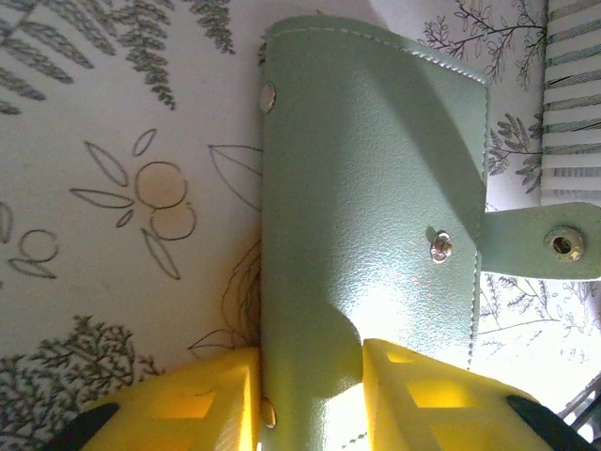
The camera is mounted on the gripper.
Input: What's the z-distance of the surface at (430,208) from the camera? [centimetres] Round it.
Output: around 10 cm
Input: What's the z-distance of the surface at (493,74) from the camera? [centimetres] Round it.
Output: around 14 cm
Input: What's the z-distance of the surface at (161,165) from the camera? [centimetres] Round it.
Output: around 8 cm
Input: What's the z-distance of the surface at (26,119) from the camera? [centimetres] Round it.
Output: around 6 cm
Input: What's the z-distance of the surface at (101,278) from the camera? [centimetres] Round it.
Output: around 7 cm
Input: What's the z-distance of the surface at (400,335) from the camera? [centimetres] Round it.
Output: around 10 cm
